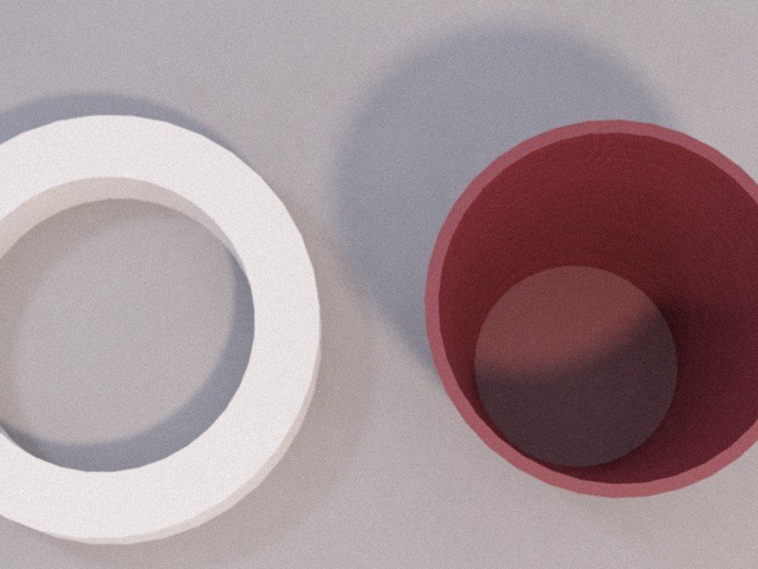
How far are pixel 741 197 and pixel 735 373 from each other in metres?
0.047

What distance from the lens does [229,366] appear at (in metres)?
0.524

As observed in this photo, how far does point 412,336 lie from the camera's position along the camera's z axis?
0.526 m

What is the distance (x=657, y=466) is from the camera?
46.1cm

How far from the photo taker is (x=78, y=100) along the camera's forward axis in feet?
1.764

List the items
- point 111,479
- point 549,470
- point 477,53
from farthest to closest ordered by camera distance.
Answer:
point 477,53 → point 111,479 → point 549,470

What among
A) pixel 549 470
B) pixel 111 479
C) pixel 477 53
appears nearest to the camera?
pixel 549 470

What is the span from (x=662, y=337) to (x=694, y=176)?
79mm

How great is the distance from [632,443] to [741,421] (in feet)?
0.250

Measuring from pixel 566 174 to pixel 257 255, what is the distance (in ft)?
0.287

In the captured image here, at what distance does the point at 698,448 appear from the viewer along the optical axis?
1.491ft

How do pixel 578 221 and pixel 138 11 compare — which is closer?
pixel 578 221

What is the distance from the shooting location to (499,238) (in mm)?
481

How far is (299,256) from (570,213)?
0.070 m

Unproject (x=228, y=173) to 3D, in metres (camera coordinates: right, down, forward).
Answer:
(-0.039, -0.029, 0.509)

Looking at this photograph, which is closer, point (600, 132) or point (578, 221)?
point (600, 132)

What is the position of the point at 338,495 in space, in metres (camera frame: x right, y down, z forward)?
(-0.010, 0.055, 0.517)

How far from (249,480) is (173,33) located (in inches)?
5.03

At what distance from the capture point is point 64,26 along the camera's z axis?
1.777ft

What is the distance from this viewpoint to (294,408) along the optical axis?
498mm

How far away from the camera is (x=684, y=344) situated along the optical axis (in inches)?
20.23

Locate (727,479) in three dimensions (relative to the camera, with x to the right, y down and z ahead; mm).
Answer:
(91, 51, 519)

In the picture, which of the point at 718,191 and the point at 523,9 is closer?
the point at 718,191
